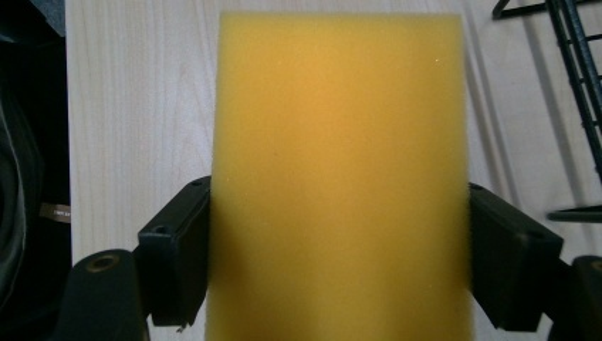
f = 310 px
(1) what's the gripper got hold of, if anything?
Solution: it looks like it's gripping a yellow foam block, like a sponge.
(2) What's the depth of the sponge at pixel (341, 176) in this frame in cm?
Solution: 7.3
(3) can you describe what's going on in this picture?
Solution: a yellow sponge-like block sits between the black jaws of a gripper, over a pale wood-grain surface. part of a black wire rack or basket shows at the right edge, and there's some dark fabric along the left.
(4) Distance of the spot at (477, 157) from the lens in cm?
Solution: 15.4
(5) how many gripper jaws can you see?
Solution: two
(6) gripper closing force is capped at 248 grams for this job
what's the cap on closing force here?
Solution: it's capped at 248 grams.
